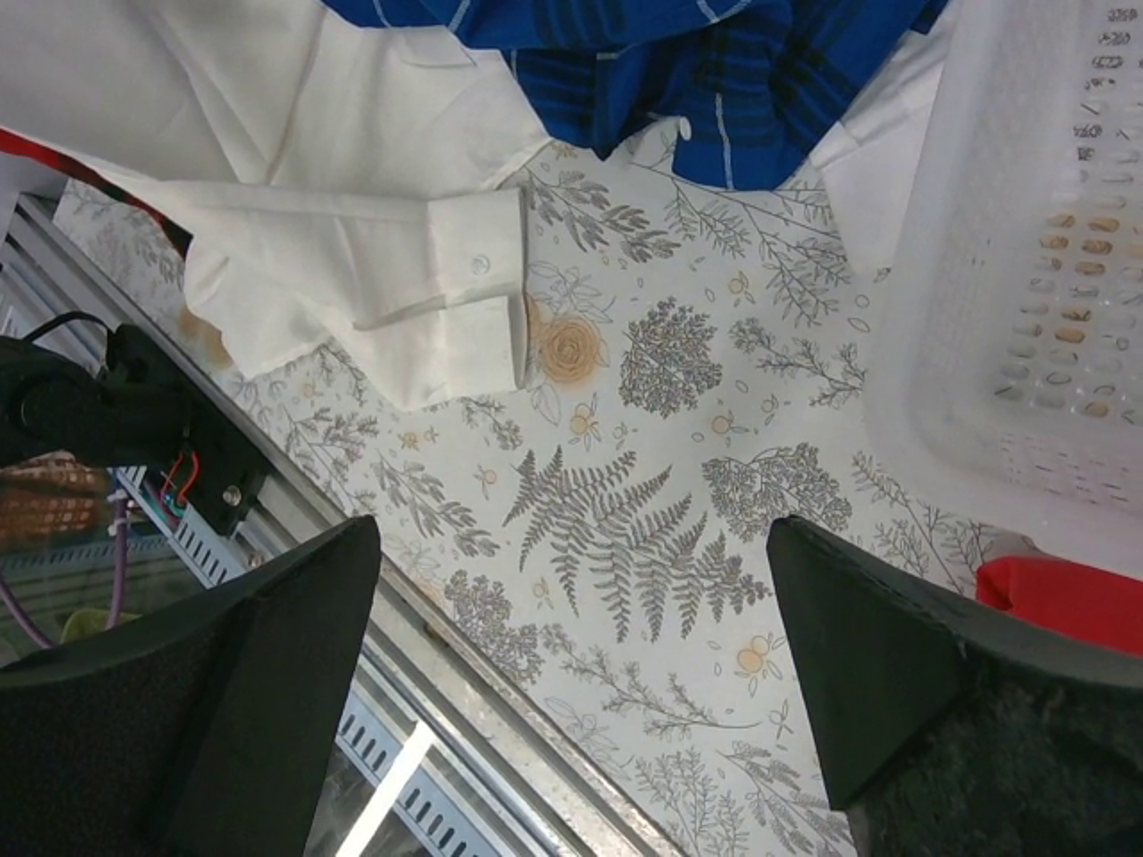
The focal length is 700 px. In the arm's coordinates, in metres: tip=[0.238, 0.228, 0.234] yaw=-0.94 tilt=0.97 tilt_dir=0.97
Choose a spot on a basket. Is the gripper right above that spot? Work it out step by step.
Basket: at (1006, 391)
Spot straight below the gripper: (771, 480)
Offset right in the picture ≈ 0.104 m
Offset up in the picture ≈ 0.042 m
Picture right, in the arm's axes = (cos(yaw), sin(yaw)) = (cos(-0.94), sin(-0.94)) = (0.590, -0.808)
Picture up, in the arm's axes = (-sin(yaw), cos(yaw)) = (0.808, 0.590)
Move = offset right · picture right + offset up · picture up = 0.104 · (0.590, -0.808) + 0.042 · (0.808, 0.590) = (0.095, -0.059) m
Goal = tip + move = (0.238, 0.228) + (0.095, -0.059) = (0.333, 0.169) m
Distance to move = √(0.095² + (-0.059)²) = 0.112 m
Lined up (within 0.02 m)? 0.112 ≥ 0.02, so no
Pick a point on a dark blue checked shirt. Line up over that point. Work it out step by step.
Dark blue checked shirt: at (763, 72)
Spot straight below the gripper: (771, 480)
Offset right in the picture ≈ 0.007 m
Offset up in the picture ≈ 0.182 m
Picture right, in the arm's axes = (cos(yaw), sin(yaw)) = (cos(-0.94), sin(-0.94)) = (0.590, -0.808)
Picture up, in the arm's axes = (-sin(yaw), cos(yaw)) = (0.808, 0.590)
Move = offset right · picture right + offset up · picture up = 0.007 · (0.590, -0.808) + 0.182 · (0.808, 0.590) = (0.151, 0.102) m
Goal = tip + move = (0.238, 0.228) + (0.151, 0.102) = (0.389, 0.330) m
Distance to move = √(0.151² + 0.102²) = 0.182 m
Lined up to begin with (within 0.02 m)? 0.182 ≥ 0.02, so no
